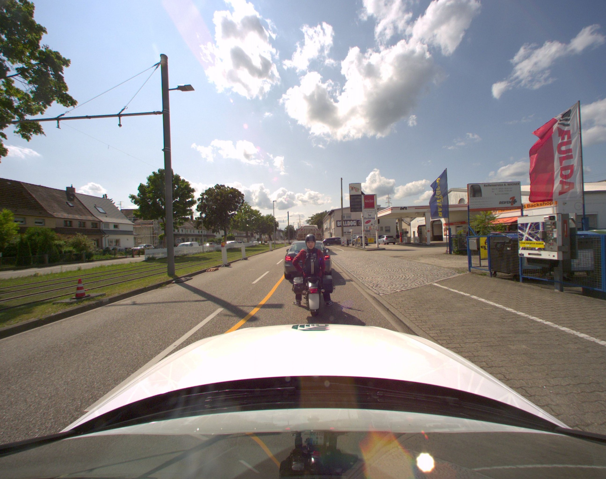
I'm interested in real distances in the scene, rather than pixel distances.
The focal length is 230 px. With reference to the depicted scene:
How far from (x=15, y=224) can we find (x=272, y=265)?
27.5m

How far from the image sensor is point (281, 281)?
8233 mm

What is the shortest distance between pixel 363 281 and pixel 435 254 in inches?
422

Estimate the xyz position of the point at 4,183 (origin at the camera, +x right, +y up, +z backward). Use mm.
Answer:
(-37536, 6665, -28146)

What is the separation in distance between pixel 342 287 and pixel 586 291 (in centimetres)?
542

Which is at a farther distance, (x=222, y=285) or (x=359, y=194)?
(x=359, y=194)

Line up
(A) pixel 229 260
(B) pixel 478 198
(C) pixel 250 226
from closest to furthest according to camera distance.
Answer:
(B) pixel 478 198 → (A) pixel 229 260 → (C) pixel 250 226

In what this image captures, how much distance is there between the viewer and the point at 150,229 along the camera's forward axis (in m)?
48.3

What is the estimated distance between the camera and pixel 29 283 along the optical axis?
1034 cm

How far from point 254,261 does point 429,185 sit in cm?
1403

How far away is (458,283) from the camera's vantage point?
6590mm

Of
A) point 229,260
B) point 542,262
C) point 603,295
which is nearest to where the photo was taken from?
point 603,295

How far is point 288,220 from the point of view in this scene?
70.3m

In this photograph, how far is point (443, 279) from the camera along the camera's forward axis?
7.18 meters

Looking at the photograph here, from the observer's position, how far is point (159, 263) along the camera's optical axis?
18.6m

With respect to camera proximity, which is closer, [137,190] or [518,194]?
[518,194]

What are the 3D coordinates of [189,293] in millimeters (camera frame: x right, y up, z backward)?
(-3585, -1668, -6918)

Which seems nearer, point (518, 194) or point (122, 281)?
point (518, 194)

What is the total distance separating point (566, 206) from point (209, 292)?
1171 inches

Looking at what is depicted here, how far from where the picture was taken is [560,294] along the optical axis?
488 cm

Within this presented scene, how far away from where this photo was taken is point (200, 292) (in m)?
6.91

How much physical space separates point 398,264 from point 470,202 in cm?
406

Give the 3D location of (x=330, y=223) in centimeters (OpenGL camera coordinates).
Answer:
(622, 366, -5944)
